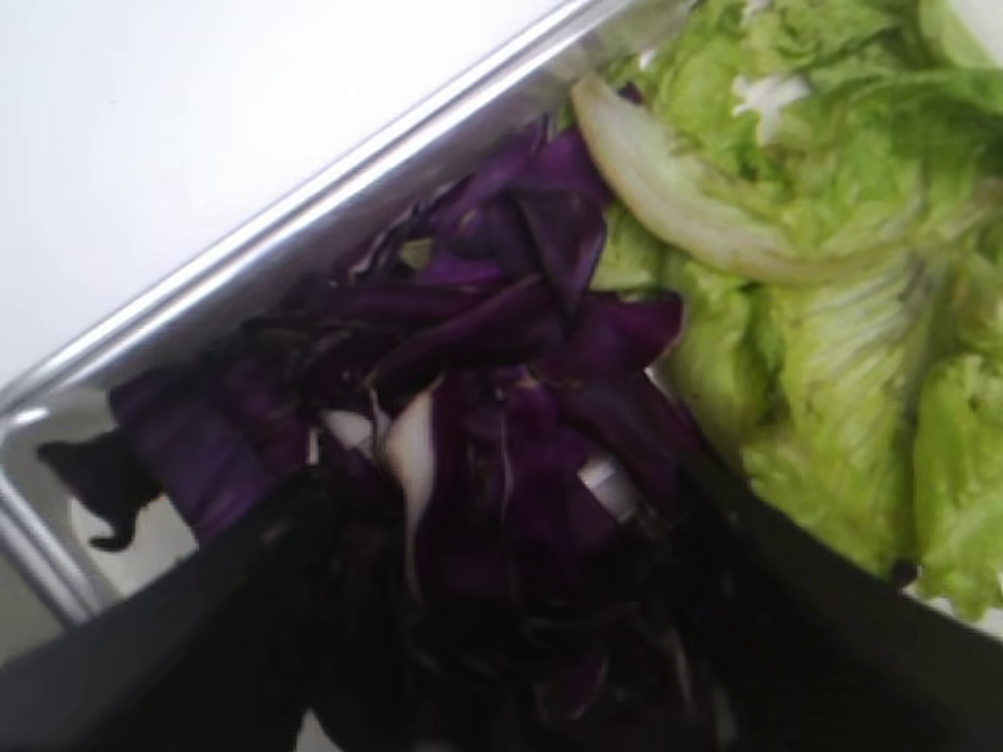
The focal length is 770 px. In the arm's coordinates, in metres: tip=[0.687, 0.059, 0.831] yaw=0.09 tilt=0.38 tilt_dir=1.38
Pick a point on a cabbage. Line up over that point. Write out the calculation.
Cabbage: at (488, 425)
Where the gripper would land: (500, 499)
Error right in the picture ≈ -0.002 m
Error up in the picture ≈ 0.012 m
Picture right, in the arm's axes = (cos(yaw), sin(yaw)) = (cos(0.09), sin(0.09)) = (0.996, 0.090)
Picture up, in the arm's axes = (-sin(yaw), cos(yaw)) = (-0.090, 0.996)
Move = error right × picture right + error up × picture up = -0.002 × (0.996, 0.090) + 0.012 × (-0.090, 0.996) = (-0.003, 0.012) m
Goal = tip + move = (0.687, 0.059) + (-0.003, 0.012) = (0.684, 0.071) m
Distance to move = √((-0.003)² + 0.012²) = 0.012 m
Lined up before the move (within 0.02 m)? 0.012 < 0.02, so yes
